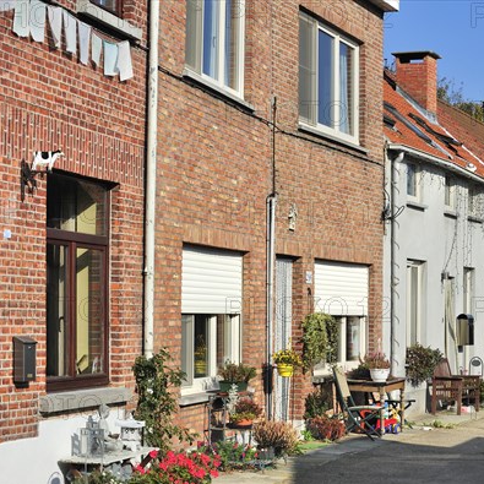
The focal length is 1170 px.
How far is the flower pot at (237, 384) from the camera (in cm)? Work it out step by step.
Opposite edges: (219, 386), (247, 386)
True size ≈ 34.2 cm
Apparent size = 247 − 219 = 28 px
Depth = focal length × true size ÷ apparent size = 1170 × 34.2 ÷ 28 = 1429.1 cm
